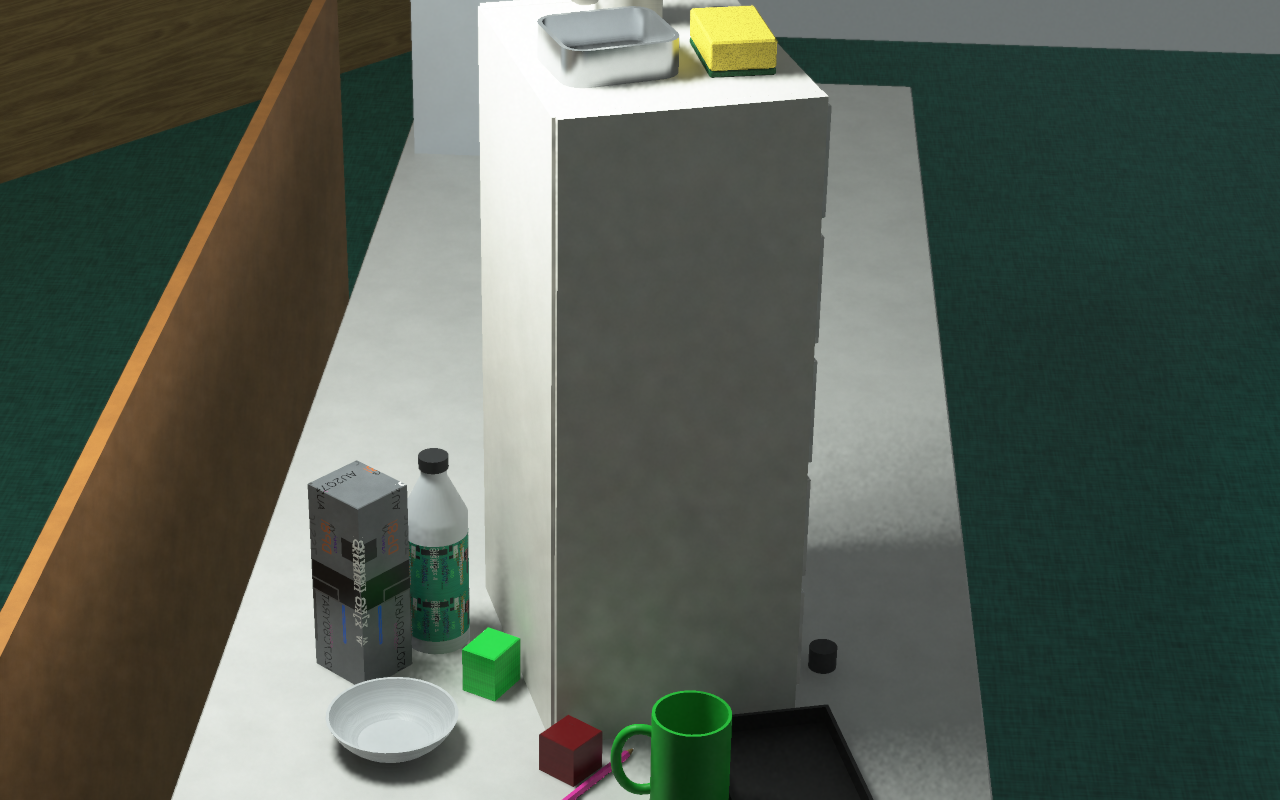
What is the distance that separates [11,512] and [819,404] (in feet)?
6.803

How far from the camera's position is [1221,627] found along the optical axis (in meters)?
4.354

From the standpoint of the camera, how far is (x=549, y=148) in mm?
2166

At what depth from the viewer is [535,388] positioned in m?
2.331

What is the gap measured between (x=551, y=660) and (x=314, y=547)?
0.271m

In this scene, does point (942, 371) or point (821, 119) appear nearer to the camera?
point (821, 119)

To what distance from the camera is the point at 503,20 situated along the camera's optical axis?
235.8 cm

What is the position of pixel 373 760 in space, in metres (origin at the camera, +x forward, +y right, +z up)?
(2.391, -0.250, -0.338)

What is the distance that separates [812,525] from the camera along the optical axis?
2.816m

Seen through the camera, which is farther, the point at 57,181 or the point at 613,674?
the point at 57,181

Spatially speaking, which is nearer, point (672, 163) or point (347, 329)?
point (672, 163)

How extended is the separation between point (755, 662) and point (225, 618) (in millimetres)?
1090

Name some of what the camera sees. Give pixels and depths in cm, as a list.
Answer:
- cube [570, 750]: 236.5 cm
- box [360, 573]: 245.3 cm

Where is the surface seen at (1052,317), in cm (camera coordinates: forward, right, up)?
(541.8, 87.7, 17.5)

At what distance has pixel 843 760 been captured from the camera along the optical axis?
95.24 inches

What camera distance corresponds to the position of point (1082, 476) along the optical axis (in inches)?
189.39

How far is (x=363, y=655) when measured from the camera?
249.7cm

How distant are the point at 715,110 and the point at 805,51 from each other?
4733mm
